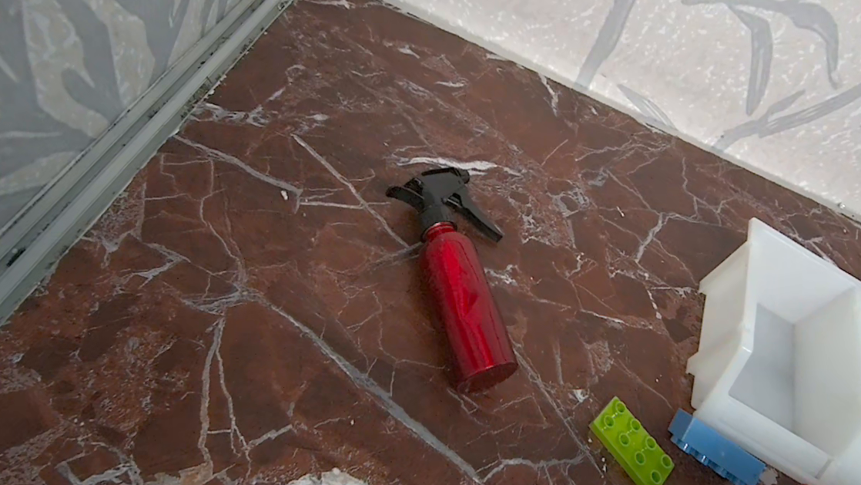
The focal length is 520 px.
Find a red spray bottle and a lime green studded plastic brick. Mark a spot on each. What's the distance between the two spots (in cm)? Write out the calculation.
Red spray bottle: at (473, 324), depth ≈ 36.4 cm
Lime green studded plastic brick: at (632, 446), depth ≈ 39.4 cm
Offset in the image plane ≈ 15.0 cm
Depth offset = 39.4 - 36.4 = 3.0 cm
Distance = sqrt(offset in the image plane^2 + depth offset^2) = sqrt(15.0^2 + 3.0^2) = 15.3 cm
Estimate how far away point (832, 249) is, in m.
0.635
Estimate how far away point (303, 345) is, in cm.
36.2
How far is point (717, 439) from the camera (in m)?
0.393
